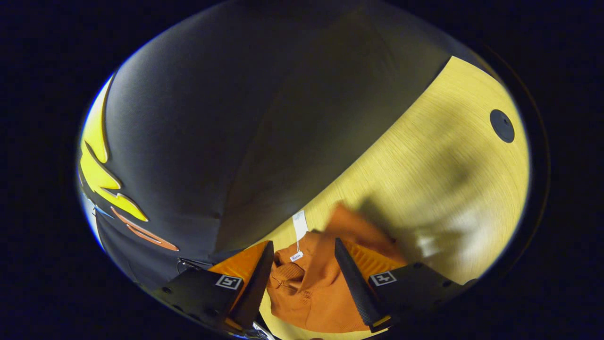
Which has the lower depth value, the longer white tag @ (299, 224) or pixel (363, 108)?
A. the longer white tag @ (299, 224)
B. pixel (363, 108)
B

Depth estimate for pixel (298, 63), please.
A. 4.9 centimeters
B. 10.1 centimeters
B

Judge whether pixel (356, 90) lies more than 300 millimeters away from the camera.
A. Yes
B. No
B

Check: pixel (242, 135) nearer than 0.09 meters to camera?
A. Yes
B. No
B

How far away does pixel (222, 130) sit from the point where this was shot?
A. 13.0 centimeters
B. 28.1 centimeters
A

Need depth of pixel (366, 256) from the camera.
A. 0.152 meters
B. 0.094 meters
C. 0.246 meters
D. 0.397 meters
B

